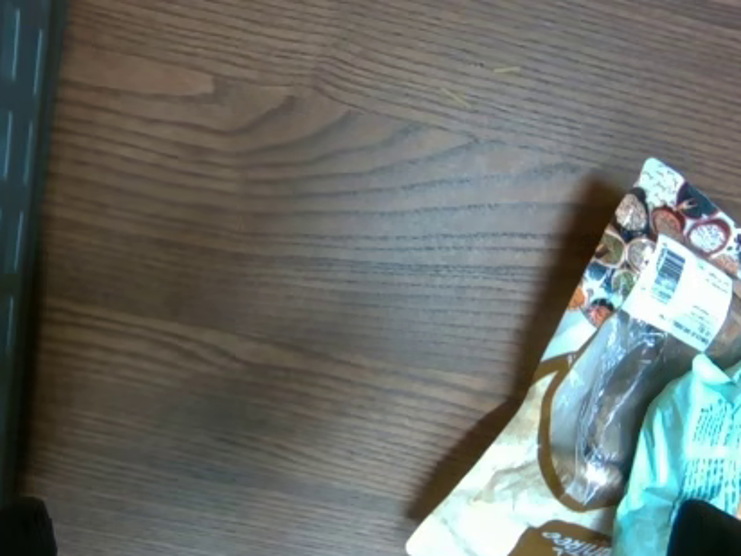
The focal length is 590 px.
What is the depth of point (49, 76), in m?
0.27
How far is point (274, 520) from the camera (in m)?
0.32
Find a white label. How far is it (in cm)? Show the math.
Location: (680, 295)
Endpoints: (664, 330), (701, 261)
Apparent size = sqrt((701 - 664)^2 + (330 - 261)^2) = 78 px
True size ≈ 3.7 cm
Depth = focal length * true size / apparent size = 590 * 3.7 / 78 = 28.0 cm
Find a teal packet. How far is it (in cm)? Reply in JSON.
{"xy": [704, 414], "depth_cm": 26.2}
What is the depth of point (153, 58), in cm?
28.2
